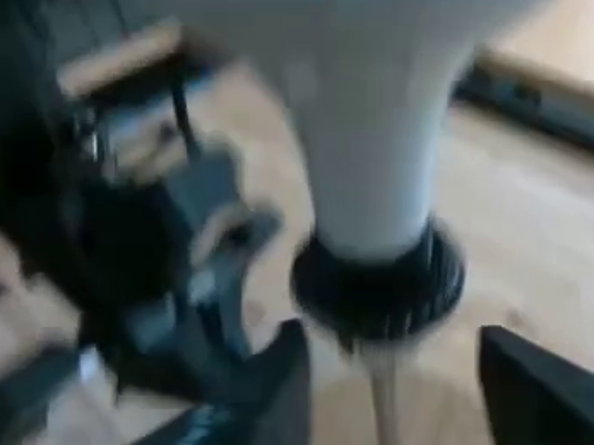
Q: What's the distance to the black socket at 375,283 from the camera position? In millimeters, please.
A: Close to 152mm.
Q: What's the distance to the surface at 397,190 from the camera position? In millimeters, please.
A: Close to 131mm.
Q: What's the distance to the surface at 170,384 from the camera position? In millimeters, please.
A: Close to 260mm.
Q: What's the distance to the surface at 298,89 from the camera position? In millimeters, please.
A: Close to 107mm.
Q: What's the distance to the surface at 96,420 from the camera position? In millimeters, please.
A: Close to 378mm.
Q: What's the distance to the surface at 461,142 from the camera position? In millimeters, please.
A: Close to 537mm.
